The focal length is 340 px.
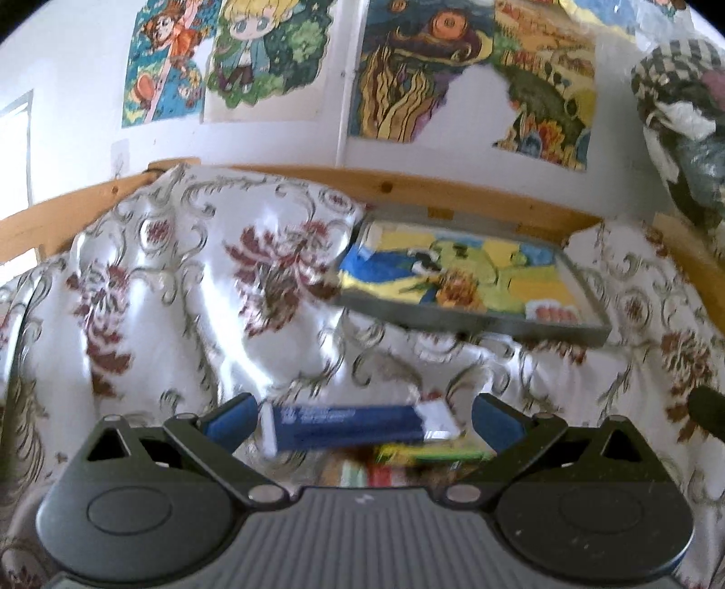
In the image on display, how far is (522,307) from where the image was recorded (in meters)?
0.427

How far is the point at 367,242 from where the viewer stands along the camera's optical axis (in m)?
0.529

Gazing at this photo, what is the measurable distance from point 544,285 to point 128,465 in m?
0.549

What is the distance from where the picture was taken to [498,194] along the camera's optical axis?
57.3cm

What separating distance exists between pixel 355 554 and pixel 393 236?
21.48 inches

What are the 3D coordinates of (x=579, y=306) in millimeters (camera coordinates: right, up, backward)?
(320, 12, -432)

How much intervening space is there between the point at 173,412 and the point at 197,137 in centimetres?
60.3

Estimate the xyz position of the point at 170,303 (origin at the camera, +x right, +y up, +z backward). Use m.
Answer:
(-0.211, 0.012, -0.319)

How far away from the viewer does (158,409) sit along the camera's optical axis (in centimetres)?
24.6

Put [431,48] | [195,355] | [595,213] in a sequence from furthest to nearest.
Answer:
[595,213] > [431,48] > [195,355]

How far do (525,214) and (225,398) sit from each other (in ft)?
1.976

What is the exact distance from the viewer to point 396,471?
0.835ft

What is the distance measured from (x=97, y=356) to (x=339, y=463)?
241mm

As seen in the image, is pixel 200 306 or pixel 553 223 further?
pixel 553 223

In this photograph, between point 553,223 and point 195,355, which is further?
point 553,223

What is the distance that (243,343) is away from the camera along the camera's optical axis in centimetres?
32.7

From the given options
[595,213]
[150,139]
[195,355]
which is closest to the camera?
[195,355]

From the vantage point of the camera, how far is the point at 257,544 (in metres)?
0.044

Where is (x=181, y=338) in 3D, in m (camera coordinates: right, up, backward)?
(-0.187, -0.024, -0.302)

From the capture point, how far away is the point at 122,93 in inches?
20.28

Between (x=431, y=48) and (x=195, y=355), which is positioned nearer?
(x=195, y=355)

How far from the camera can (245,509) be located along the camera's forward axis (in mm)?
54

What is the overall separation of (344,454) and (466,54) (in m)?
0.715
